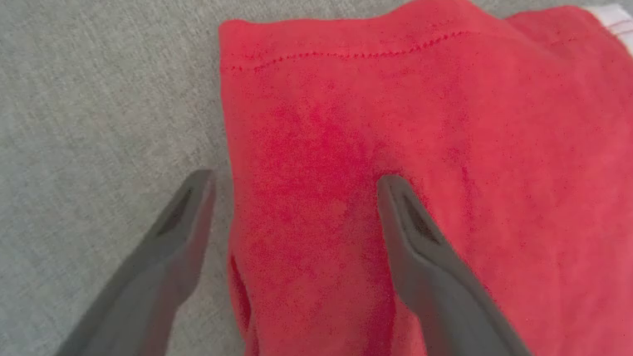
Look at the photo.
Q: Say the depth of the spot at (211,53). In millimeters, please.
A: 131 mm
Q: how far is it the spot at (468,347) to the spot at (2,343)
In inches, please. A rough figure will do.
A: 6 in
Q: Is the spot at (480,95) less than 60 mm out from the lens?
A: no
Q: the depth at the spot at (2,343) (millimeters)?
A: 128 mm
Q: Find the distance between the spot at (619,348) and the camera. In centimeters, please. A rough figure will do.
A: 12 cm
